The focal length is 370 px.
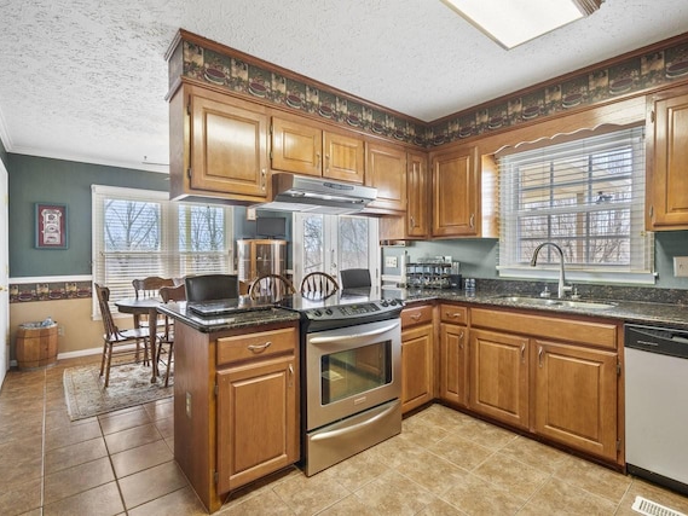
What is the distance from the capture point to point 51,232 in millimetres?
4443

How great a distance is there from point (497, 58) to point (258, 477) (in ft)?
9.54

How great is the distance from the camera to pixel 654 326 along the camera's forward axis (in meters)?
1.97

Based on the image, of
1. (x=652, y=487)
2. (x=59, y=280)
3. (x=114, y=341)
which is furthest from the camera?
(x=59, y=280)

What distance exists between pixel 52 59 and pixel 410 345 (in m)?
3.11

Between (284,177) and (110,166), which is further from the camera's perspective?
(110,166)

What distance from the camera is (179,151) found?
7.48 feet

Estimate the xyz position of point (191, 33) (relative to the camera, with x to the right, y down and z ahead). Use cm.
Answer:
(-88, -130, 214)

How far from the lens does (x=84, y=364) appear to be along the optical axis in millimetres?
4264

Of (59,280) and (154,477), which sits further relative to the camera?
(59,280)

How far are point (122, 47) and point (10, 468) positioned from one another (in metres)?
2.61

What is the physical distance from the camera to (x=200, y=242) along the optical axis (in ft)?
18.1

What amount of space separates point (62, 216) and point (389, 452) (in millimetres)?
4649

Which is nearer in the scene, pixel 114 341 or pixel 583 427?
pixel 583 427

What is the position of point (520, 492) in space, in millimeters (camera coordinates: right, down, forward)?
(931, 1237, 1963)

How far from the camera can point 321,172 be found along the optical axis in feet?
9.43

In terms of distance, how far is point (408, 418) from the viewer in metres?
2.84

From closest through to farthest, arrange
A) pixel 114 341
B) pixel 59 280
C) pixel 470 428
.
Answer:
1. pixel 470 428
2. pixel 114 341
3. pixel 59 280

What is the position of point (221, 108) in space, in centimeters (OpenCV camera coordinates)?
(-78, -95, 235)

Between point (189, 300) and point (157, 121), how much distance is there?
6.45 ft

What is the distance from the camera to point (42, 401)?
125 inches

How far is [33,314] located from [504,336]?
5.11 metres

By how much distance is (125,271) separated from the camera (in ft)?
16.2
